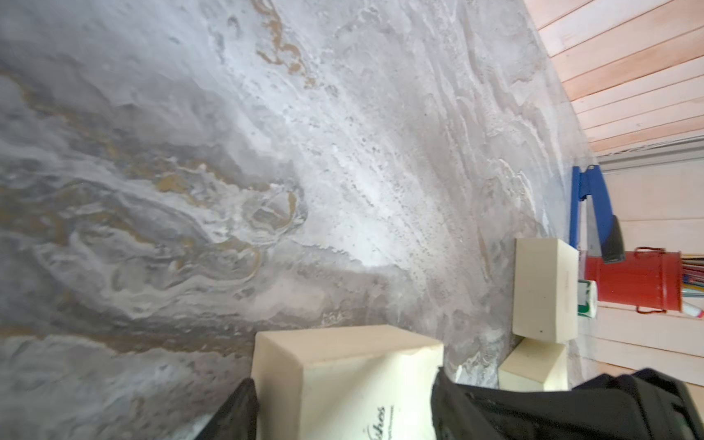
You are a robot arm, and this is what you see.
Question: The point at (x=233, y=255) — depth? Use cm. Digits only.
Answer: 10.1

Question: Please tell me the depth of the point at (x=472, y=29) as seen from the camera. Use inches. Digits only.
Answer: 9.4

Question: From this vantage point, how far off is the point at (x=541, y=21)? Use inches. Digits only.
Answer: 14.8

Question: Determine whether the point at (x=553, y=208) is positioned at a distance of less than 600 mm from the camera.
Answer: Yes.

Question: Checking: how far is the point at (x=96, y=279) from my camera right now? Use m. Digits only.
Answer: 0.076

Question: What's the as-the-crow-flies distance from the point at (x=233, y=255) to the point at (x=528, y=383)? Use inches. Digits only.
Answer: 10.4

